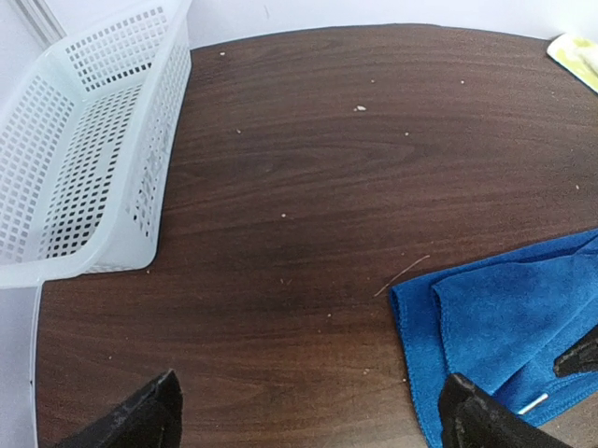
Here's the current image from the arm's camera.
1. Do you know how far the fingertips are from the blue towel located at (492, 321) (mm)? Just the number.
173
2. Tell me whether the jaws would still fall short of the white perforated basket located at (88, 125) once pushed 200 millimeters along their axis.
Yes.
3. Looking at this wrist-camera photo, should the end effector go up or down to be pointed right at the white perforated basket located at (88, 125)?
up
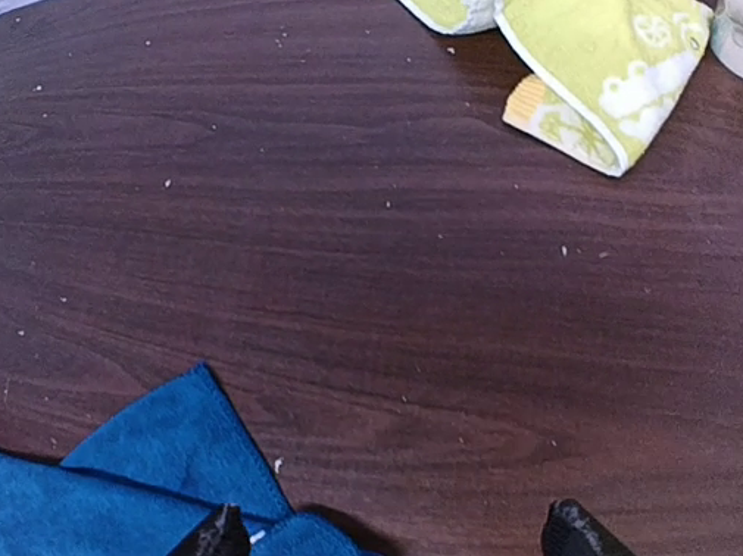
4. Do you know how far the fingertips are from the yellow-green towel located at (611, 33) (mm)? Just the number.
318
5. Tell me whether the jaws would still fall short of the blue towel located at (16, 539) once pushed 100 millimeters along their axis.
No.
6. Looking at this wrist-camera photo, should the end effector go up or down to be pointed right at the blue towel located at (16, 539)?
down
